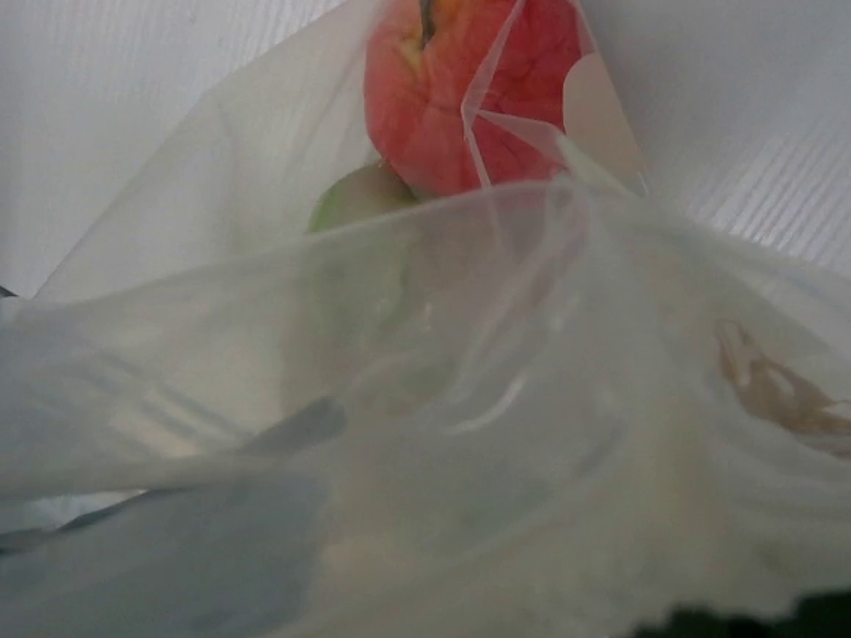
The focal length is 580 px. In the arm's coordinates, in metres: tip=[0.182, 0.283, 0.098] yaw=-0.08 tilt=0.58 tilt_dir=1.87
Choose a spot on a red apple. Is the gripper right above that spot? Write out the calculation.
Red apple: pixel (435, 69)
Where the gripper would land: (508, 313)
Offset right in the picture ≈ -0.015 m
Offset up in the picture ≈ 0.083 m
Picture right, in the arm's axes = (cos(yaw), sin(yaw)) = (cos(-0.08), sin(-0.08)) = (0.997, -0.080)
Picture up, in the arm's axes = (-sin(yaw), cos(yaw)) = (0.080, 0.997)
Move = offset right * picture right + offset up * picture up = -0.015 * (0.997, -0.080) + 0.083 * (0.080, 0.997) = (-0.008, 0.084) m
Target = tip + move = (0.182, 0.283) + (-0.008, 0.084) = (0.174, 0.367) m
Distance to move = sqrt((-0.008)^2 + 0.084^2) = 0.084 m
Lined up (within 0.02 m)? 0.084 >= 0.02, so no
